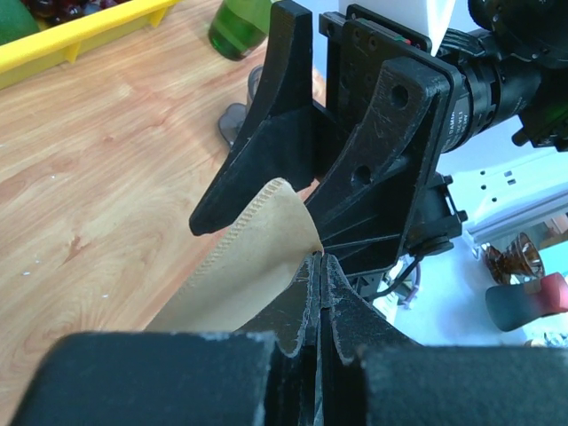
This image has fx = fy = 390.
Query: Is the green bottle on the gripper's right or left side?
Result: left
Query: if the hand moves 80 cm straight ahead, does it still fall short of the green bottle
Result: no
